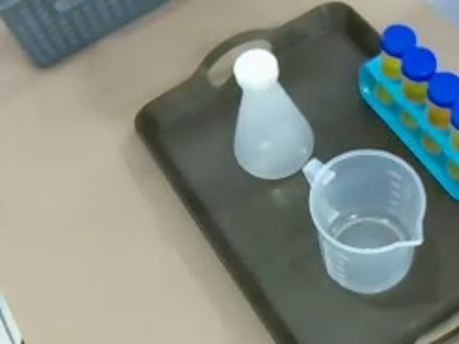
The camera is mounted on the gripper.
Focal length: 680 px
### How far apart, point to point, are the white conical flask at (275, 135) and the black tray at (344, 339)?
~20.4 cm

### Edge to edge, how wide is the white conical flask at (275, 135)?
~6.1 cm

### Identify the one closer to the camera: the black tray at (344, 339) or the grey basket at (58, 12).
The black tray

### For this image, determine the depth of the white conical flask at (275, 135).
~65.0 cm

